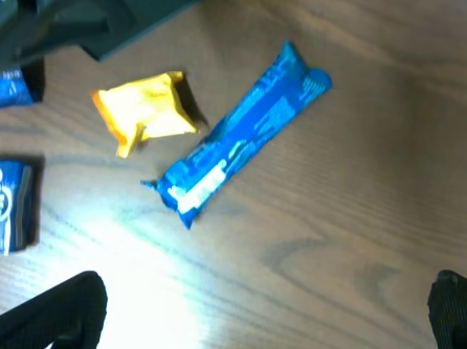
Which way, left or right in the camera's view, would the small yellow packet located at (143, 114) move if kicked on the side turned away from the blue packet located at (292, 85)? right
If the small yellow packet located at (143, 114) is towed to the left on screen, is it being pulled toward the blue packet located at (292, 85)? no
